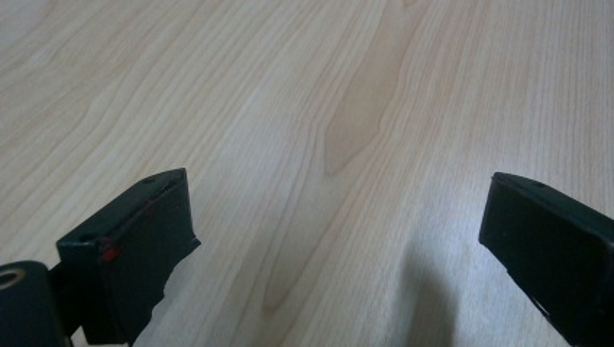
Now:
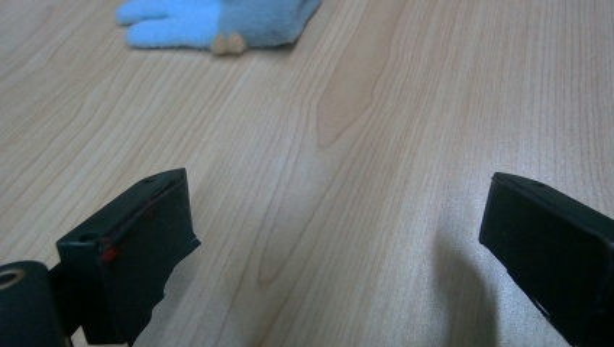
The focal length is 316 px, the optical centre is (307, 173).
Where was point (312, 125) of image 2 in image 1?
[319, 151]
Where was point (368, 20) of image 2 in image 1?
[378, 47]
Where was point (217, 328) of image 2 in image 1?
out of view
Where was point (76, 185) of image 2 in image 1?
[79, 196]
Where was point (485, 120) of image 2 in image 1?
[486, 159]
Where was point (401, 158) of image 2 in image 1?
[405, 191]
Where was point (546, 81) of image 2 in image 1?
[544, 124]
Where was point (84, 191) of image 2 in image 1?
[88, 203]
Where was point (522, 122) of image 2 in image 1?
[519, 163]
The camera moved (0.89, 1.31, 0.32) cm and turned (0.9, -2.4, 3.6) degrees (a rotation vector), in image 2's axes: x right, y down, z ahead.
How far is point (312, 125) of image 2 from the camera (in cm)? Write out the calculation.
In image 1: (319, 151)
Lens distortion: small
Without the rotation = (319, 151) rotated by (-0.9, 2.4, -3.6) degrees = (331, 155)
Parallax in y = 155 - 125 = 30 px
Pixels from centre = 155 - 173 = -18 px
Depth = (focal length × move down - pixels from centre × move ahead) / parallax = (316 × 1.31 - (-18) × 0.32) / 30 = (413.96 - (-5.76)) / 30 = 419.72 / 30 = 14.0 cm
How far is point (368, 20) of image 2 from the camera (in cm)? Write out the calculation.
In image 1: (378, 47)
Lens distortion: small
Without the rotation = (378, 47) rotated by (-0.9, 2.4, -3.6) degrees = (384, 47)
Parallax in y = 47 - 20 = 27 px
Pixels from centre = 47 - 173 = -126 px
Depth = (focal length × move down - pixels from centre × move ahead) / parallax = (316 × 1.31 - (-126) × 0.32) / 27 = (413.96 - (-40.32)) / 27 = 454.28 / 27 = 16.8 cm
